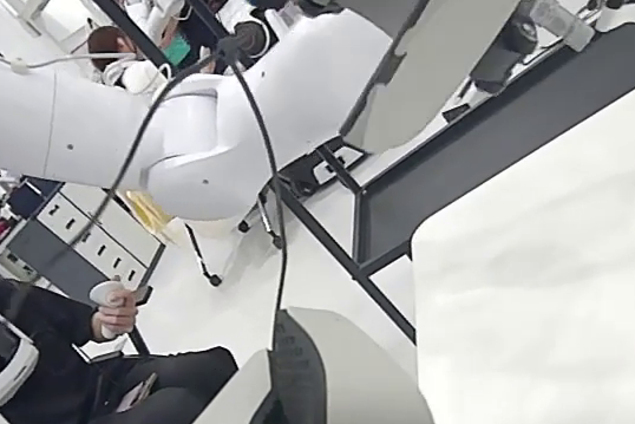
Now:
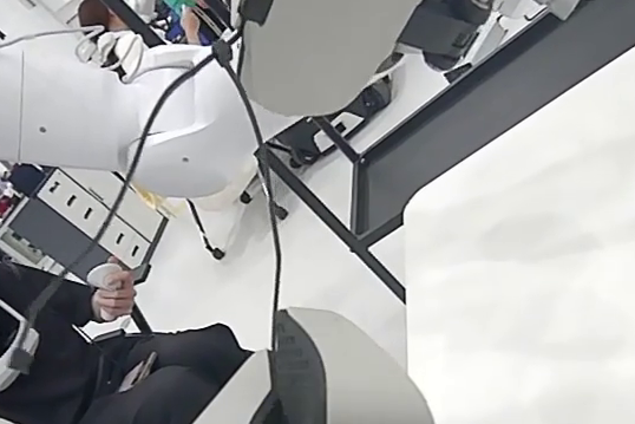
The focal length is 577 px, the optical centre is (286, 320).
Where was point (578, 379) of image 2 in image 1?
[586, 399]
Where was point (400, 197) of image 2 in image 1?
[404, 228]
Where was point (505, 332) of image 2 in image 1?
[512, 354]
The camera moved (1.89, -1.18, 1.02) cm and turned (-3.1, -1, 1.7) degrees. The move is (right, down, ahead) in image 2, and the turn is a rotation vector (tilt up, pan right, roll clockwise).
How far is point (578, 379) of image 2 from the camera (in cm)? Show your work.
Same point in image 1: (586, 399)
Lens distortion: too large to triangulate
Depth by eye ≈ 36.1 cm
